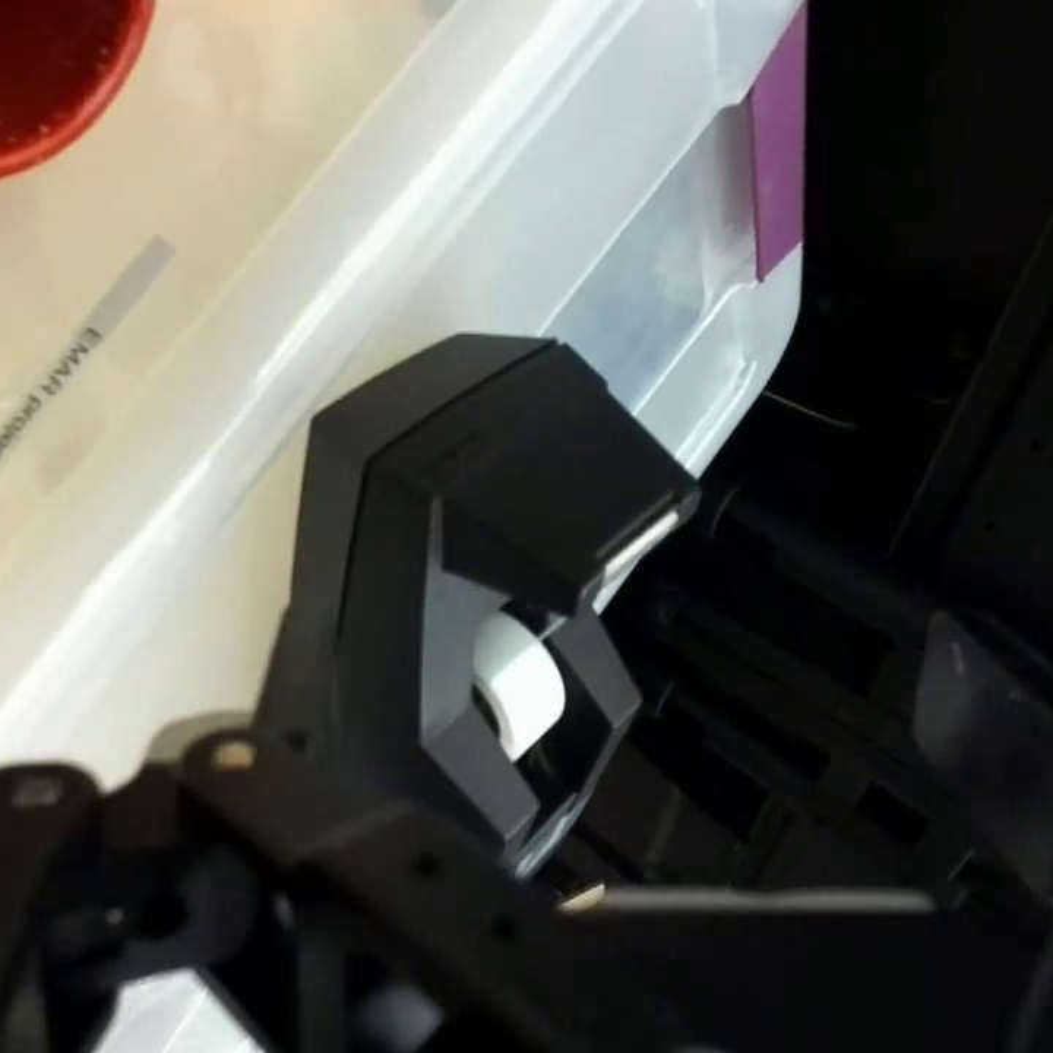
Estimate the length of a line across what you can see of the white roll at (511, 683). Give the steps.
Actual span ~ 1.9 cm
Edges: (483, 695), (556, 665)
Span in the image = sqrt((556 - 483)**2 + (695 - 665)**2) = 79 px
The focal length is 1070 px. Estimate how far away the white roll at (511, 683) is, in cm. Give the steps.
Distance = focal length * actual span / span in the image = 1070 * 1.9 / 79 = 25.7 cm
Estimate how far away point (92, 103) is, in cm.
23.5
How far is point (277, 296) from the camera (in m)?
0.197
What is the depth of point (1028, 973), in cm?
7.7
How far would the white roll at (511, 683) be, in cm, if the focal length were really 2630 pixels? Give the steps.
Distance = focal length * actual span / span in the image = 2630 * 1.9 / 79 = 63.3 cm
